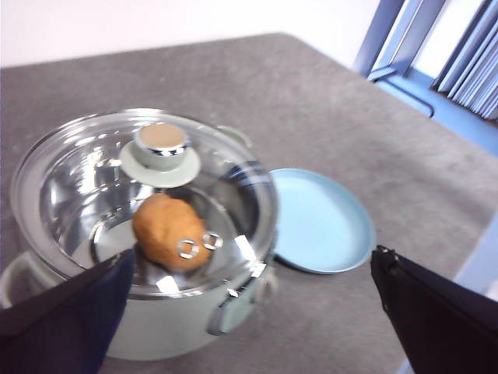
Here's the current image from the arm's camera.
Query: How far forward of the tool tip is the plate at 327,237, along the tool axis?
Result: About 0.357 metres.
Query: Where does the plate at 327,237 sit, left or right, with respect to the gripper?
Result: Right!
Query: Which direction, left or right, aligns the end effector with the lid at 92,167?
Result: Should be left.
